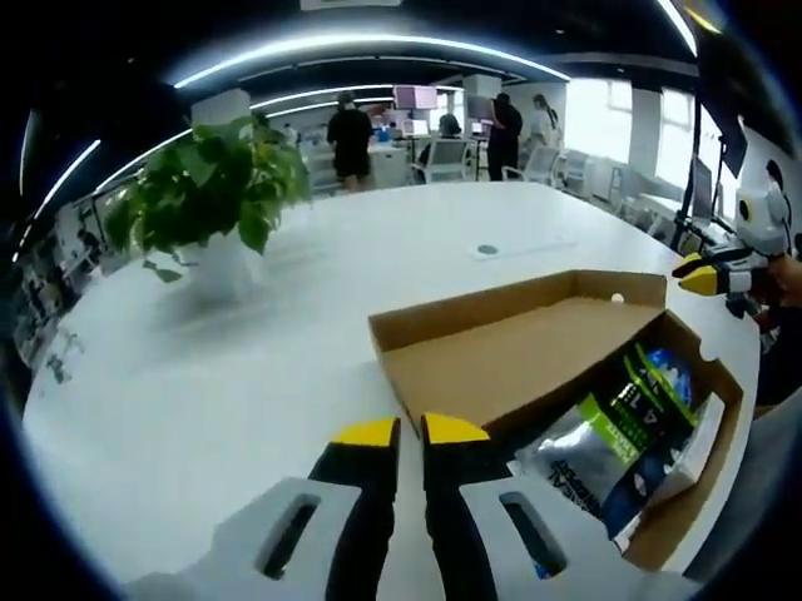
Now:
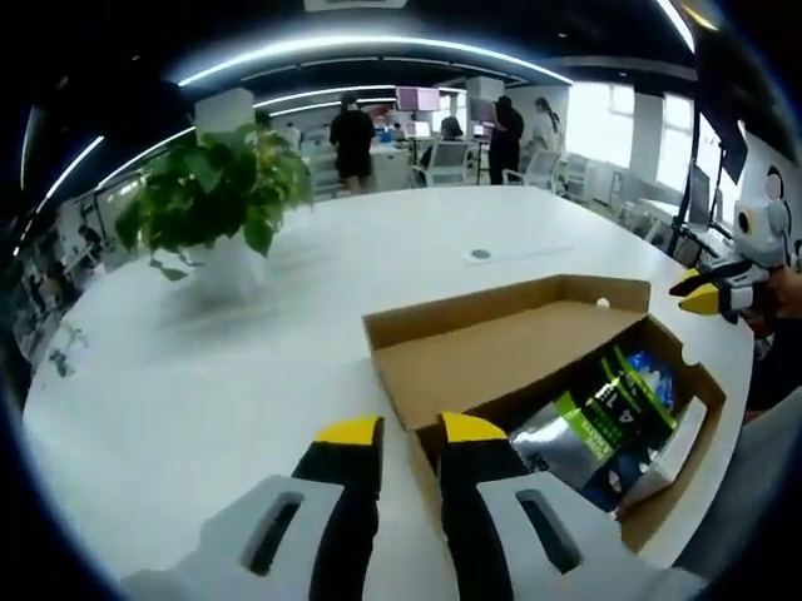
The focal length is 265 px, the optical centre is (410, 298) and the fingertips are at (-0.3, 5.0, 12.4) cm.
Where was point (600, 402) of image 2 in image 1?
[624, 403]
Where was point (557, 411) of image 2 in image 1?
[580, 414]
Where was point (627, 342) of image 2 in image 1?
[647, 339]
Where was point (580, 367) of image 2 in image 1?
[604, 367]
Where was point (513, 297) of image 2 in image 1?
[526, 293]
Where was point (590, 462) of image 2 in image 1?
[616, 467]
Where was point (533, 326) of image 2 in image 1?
[549, 323]
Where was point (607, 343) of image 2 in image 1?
[629, 341]
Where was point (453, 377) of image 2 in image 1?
[470, 381]
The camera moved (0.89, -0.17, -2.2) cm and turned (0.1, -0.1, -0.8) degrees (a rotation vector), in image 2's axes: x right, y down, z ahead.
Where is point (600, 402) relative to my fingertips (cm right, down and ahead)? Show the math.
In image 1: (624, 403)
Lens distortion: too large to triangulate
Estimated depth ≈ 17.4 cm
Right of the camera ≈ 16.6 cm
Down from the camera ≈ 9.1 cm
Offset = (right, down, depth) − fingertips = (16.6, 9.1, 17.4) − (-0.3, 5.0, 12.4) = (16.9, 4.1, 5.0) cm
If I closed now, would that point be between the fingertips? no
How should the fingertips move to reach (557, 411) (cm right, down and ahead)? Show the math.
In image 1: (580, 414)
Lens distortion: too large to triangulate
Estimated depth ≈ 17.9 cm
Right of the camera ≈ 12.0 cm
Down from the camera ≈ 9.3 cm
Offset = (right, down, depth) − fingertips = (12.0, 9.3, 17.9) − (-0.3, 5.0, 12.4) = (12.3, 4.3, 5.5) cm
If I closed now, would that point be between the fingertips? no
